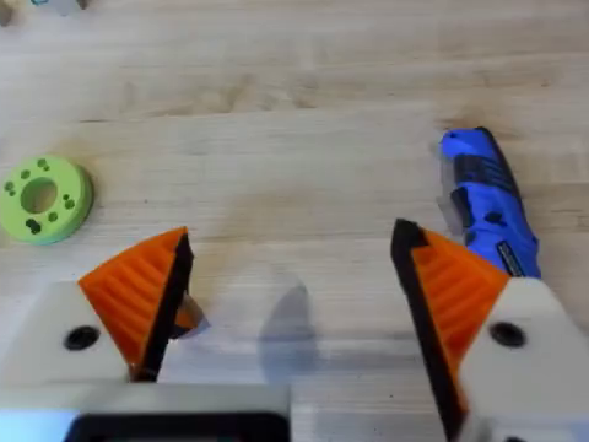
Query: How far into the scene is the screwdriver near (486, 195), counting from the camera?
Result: I'd estimate 38.0cm.
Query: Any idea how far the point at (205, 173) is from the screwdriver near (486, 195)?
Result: 25.5cm or so.
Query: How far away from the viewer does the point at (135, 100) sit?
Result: It's about 46.2cm away.
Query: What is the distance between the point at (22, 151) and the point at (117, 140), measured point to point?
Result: 10.0cm
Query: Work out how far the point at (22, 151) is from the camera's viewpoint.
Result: About 45.4cm.
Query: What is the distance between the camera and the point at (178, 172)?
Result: Somewhere near 43.8cm.
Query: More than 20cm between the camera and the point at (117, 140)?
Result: yes
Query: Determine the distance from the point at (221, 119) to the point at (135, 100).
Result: 9.6cm or so.
